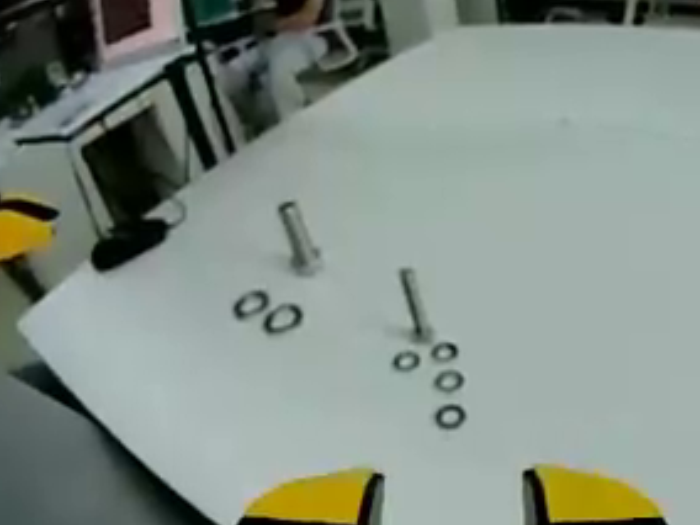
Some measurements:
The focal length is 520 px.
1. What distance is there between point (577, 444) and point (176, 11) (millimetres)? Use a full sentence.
From point (577, 444) to point (176, 11) it is 803 millimetres.
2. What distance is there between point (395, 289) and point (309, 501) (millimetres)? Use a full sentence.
From point (395, 289) to point (309, 501) it is 340 millimetres.
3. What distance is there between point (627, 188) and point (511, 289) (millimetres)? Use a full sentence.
From point (627, 188) to point (511, 289) it is 183 millimetres.
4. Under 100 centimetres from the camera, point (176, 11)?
yes
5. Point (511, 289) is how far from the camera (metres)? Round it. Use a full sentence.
The camera is separated from point (511, 289) by 0.39 metres.
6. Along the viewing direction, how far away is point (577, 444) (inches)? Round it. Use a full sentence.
From the lens, point (577, 444) is about 10 inches away.
